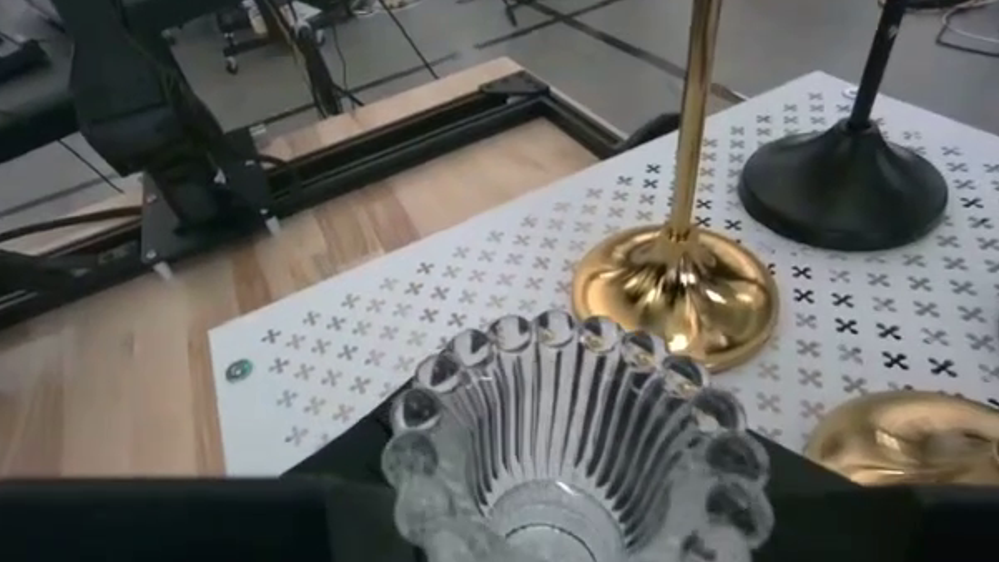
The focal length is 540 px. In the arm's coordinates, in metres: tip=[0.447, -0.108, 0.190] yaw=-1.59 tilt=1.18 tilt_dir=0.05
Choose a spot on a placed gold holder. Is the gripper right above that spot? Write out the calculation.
Placed gold holder: pixel (669, 276)
Spot straight below the gripper: (532, 371)
Error right in the picture ≈ 0.044 m
Error up in the picture ≈ 0.058 m
Picture right, in the arm's axes = (cos(yaw), sin(yaw)) = (cos(-1.59), sin(-1.59)) = (-0.019, -1.000)
Picture up, in the arm's axes = (-sin(yaw), cos(yaw)) = (1.000, -0.019)
Move = error right × picture right + error up × picture up = 0.044 × (-0.019, -1.000) + 0.058 × (1.000, -0.019) = (0.057, -0.045) m
New position = tip + move = (0.447, -0.108) + (0.057, -0.045) = (0.504, -0.153) m
Length of the move = √(0.057² + (-0.045)²) = 0.073 m
Lined up (within 0.02 m)? 0.073 ≥ 0.02, so no
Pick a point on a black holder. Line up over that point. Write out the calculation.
Black holder: pixel (838, 190)
Spot straight below the gripper: (532, 371)
Error right in the picture ≈ 0.112 m
Error up in the picture ≈ 0.094 m
Picture right, in the arm's axes = (cos(yaw), sin(yaw)) = (cos(-1.59), sin(-1.59)) = (-0.019, -1.000)
Picture up, in the arm's axes = (-sin(yaw), cos(yaw)) = (1.000, -0.019)
Move = error right × picture right + error up × picture up = 0.112 × (-0.019, -1.000) + 0.094 × (1.000, -0.019) = (0.092, -0.114) m
New position = tip + move = (0.447, -0.108) + (0.092, -0.114) = (0.539, -0.222) m
Length of the move = √(0.092² + (-0.114)²) = 0.146 m
Already lined up (within 0.02 m)? 0.146 ≥ 0.02, so no
